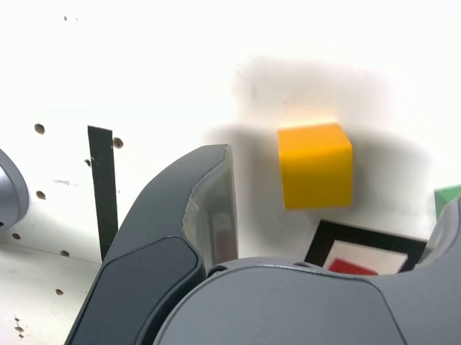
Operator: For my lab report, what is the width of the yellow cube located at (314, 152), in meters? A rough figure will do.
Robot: 0.04 meters
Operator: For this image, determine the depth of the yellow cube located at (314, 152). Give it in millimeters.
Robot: 159 millimeters
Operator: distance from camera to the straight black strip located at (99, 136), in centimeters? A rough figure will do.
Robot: 21 centimeters
